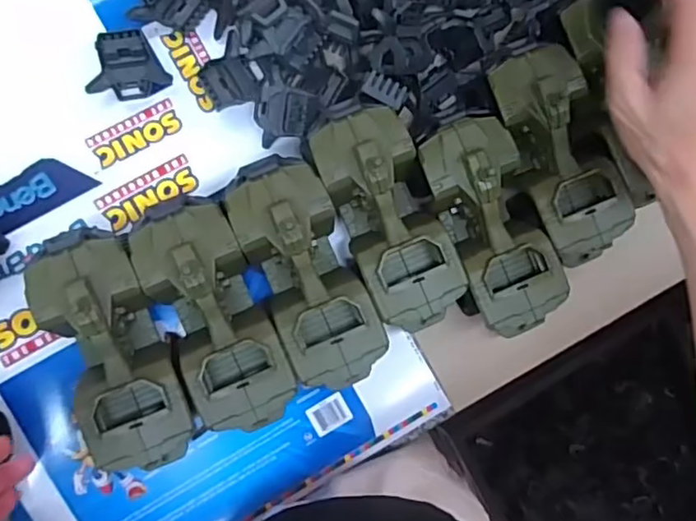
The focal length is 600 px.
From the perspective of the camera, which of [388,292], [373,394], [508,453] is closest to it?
[388,292]

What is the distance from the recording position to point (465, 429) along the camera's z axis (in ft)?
3.15

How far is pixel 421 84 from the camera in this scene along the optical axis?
53.4 centimetres

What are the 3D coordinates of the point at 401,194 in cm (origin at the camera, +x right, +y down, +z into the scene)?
(4.7, -5.8, 51.9)

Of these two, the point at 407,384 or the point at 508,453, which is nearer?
the point at 407,384

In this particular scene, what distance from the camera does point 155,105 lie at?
0.52m

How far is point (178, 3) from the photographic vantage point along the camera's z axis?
509 millimetres

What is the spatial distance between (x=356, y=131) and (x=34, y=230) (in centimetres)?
28.6

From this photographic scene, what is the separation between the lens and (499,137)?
0.49m

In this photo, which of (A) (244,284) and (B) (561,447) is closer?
(A) (244,284)

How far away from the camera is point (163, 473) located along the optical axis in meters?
0.51

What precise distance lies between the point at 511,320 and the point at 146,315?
11.86 inches

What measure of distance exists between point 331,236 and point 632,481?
33.19 inches

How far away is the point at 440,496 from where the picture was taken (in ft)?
1.45

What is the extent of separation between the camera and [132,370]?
0.46 metres

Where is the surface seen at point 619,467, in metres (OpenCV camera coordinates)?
(0.482, 0.367, 1.058)

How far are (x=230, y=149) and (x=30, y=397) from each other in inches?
10.95

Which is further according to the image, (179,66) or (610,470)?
(610,470)

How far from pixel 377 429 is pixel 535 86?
321 millimetres

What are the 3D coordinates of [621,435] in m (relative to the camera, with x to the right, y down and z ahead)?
(0.488, 0.312, 1.066)

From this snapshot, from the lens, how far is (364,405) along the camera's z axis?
532mm

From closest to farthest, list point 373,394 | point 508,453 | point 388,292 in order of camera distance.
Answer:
point 388,292
point 373,394
point 508,453
